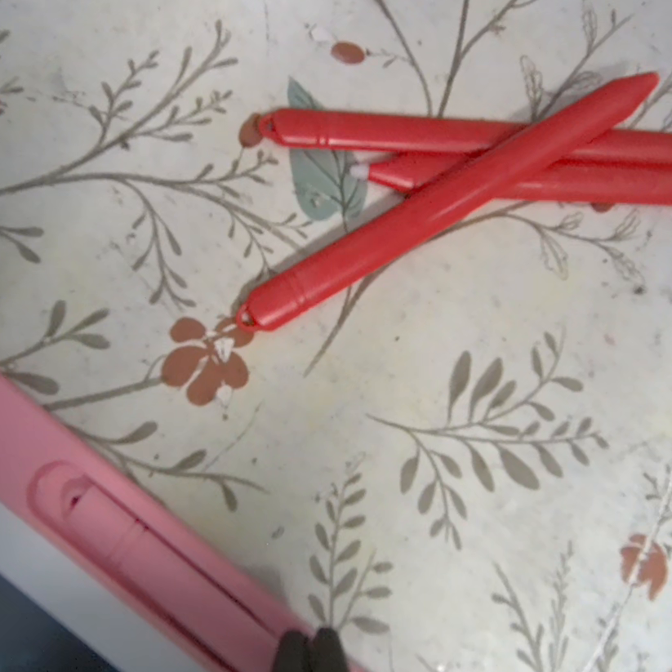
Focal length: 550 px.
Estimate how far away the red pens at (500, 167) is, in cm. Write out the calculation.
Actual size ≈ 11.3 cm
Endpoints: (239, 322), (657, 75)
Size in pixels = √((657 - 239)² + (322 - 75)²) = 486 px
Distance = focal length · actual size / size in pixels = 550 · 11.3 / 486 = 12.8 cm
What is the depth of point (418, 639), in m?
0.109
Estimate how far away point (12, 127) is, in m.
0.114
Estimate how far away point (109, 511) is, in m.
0.099
